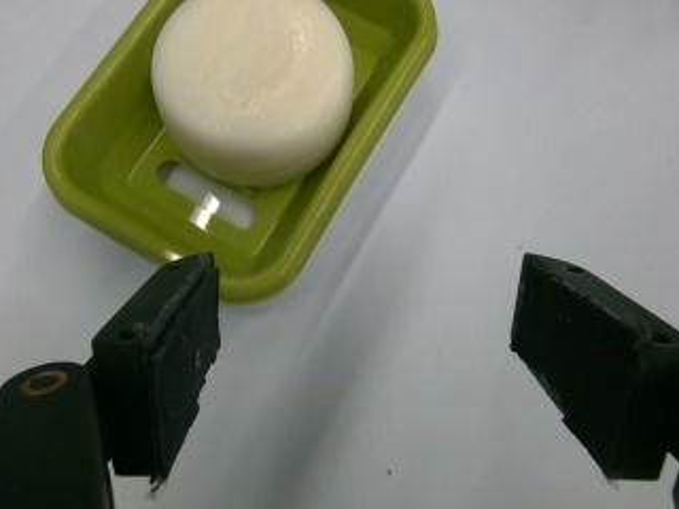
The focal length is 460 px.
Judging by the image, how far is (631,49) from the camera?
0.206 meters

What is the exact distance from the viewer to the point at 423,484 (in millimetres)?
167

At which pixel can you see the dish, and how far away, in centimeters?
(88, 168), 15.9 centimeters

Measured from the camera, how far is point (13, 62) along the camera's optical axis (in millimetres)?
193

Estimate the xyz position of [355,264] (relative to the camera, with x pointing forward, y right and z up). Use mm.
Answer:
(181, 6, -4)

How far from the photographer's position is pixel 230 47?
14.3cm

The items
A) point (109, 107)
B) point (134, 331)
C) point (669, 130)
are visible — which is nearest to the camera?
point (134, 331)

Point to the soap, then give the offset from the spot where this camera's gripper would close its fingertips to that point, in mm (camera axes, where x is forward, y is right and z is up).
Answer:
[251, 85], offset (28, -34, 60)

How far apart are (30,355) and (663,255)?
0.818ft

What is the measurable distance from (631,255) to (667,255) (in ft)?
0.049

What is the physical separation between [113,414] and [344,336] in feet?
0.373

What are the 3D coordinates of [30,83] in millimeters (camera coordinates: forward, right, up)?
(191, -132, 73)

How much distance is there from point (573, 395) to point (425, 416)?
97 millimetres

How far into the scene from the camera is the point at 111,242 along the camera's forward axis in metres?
0.177

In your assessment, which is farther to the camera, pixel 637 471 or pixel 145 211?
pixel 145 211

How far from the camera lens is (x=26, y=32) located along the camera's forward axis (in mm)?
196

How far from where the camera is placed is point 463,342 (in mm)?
177

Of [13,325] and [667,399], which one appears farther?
[13,325]

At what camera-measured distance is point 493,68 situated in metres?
0.201
